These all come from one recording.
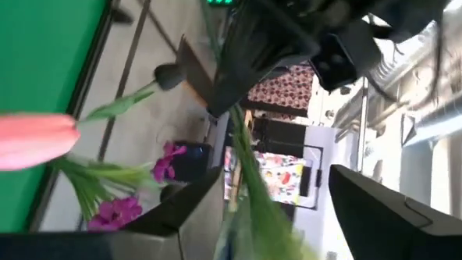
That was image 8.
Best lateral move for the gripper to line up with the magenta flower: left.
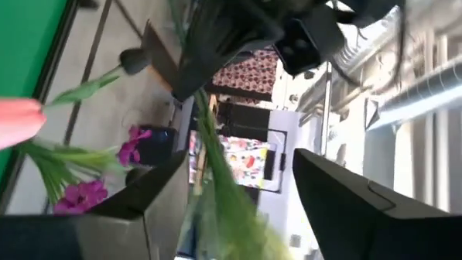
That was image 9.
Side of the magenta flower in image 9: left.
